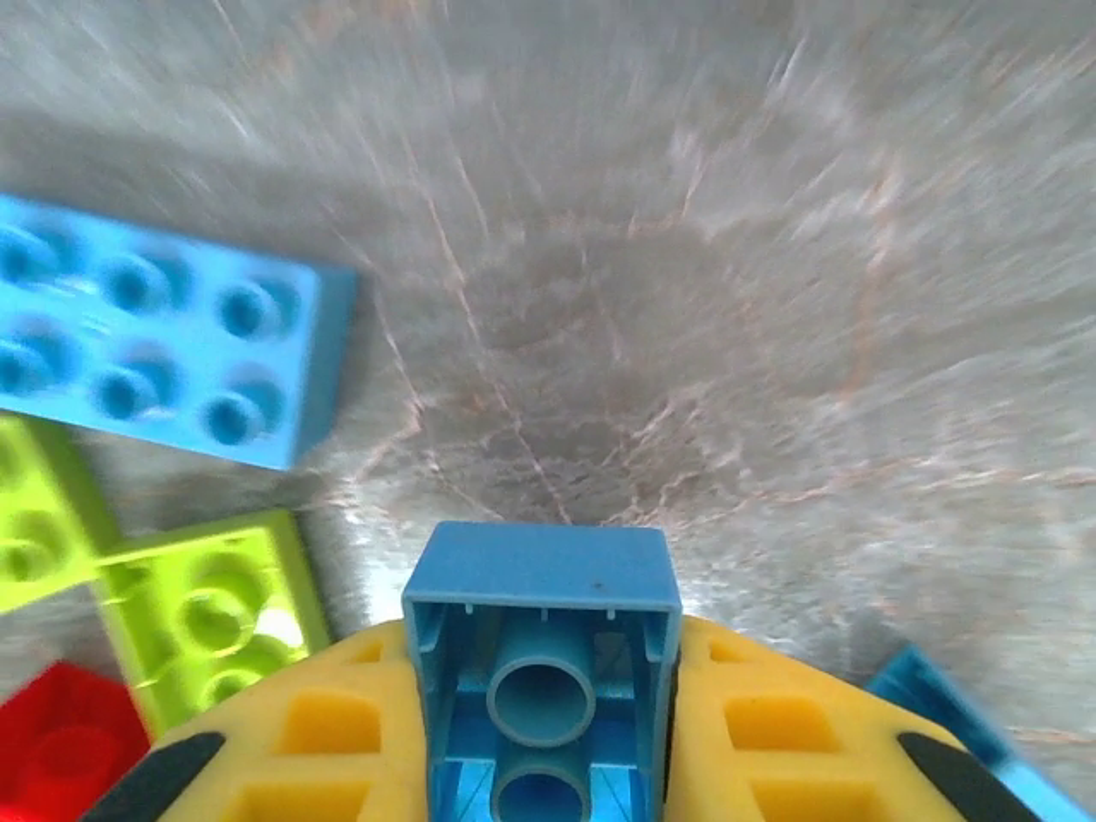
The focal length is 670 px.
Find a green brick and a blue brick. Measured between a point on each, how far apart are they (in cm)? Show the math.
Green brick: pixel (211, 607), depth ≈ 12.0 cm
Blue brick: pixel (149, 334), depth ≈ 9.9 cm
Difference across the image ≈ 4.7 cm
Depth difference = 12.0 − 9.9 = 2.1 cm
Straight-line distance = √(difference across the image² + depth difference²) = √(4.7² + 2.1²) = 5.1 cm
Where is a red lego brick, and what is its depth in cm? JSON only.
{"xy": [74, 735], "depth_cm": 11.7}
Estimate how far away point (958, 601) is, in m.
0.127
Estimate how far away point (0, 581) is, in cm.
11.5
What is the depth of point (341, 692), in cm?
7.0
